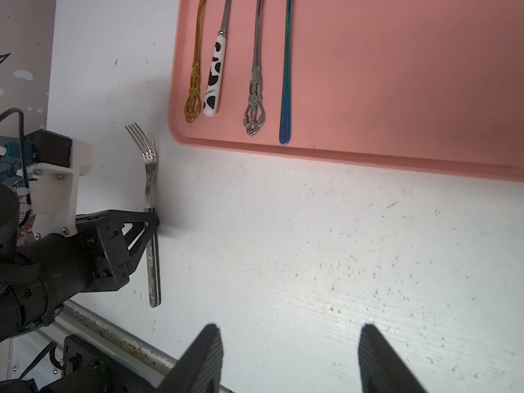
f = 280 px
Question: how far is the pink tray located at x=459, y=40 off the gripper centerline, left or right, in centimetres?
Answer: 12.6 cm right

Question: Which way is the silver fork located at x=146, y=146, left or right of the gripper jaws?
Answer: Left

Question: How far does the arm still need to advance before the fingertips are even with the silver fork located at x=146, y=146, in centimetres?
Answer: 28.5 cm

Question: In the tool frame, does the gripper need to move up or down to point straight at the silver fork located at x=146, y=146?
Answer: Down

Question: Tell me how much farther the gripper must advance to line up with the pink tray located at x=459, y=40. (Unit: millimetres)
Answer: 168 mm

